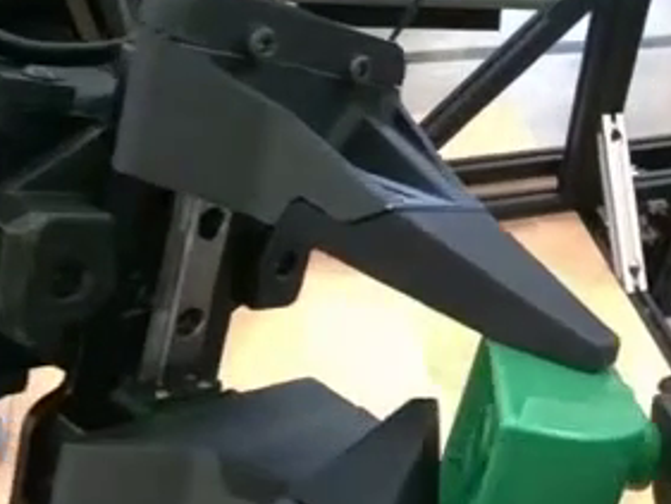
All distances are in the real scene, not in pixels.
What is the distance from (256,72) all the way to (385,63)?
3.0cm

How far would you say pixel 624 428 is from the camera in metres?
0.08

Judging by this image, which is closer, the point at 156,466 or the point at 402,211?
the point at 402,211

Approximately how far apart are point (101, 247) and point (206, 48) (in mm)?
40

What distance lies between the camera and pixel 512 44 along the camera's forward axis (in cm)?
58.8

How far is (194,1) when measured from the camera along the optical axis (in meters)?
0.12

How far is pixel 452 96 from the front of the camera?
2.007 ft

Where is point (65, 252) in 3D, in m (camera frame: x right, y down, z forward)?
(-0.043, 0.000, 0.136)

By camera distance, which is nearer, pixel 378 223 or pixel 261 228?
pixel 378 223

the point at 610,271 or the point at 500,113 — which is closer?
the point at 610,271

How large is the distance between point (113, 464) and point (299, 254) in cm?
5.5

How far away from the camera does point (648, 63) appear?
8.023ft

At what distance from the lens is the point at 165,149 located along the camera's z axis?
0.12 metres

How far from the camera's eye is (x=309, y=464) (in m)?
0.13

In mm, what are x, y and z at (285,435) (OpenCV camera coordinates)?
(-9, 33, 143)

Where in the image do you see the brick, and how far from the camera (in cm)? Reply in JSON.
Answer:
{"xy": [531, 495], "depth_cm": 8.1}

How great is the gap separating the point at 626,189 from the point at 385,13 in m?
0.37

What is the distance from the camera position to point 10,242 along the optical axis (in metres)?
0.13
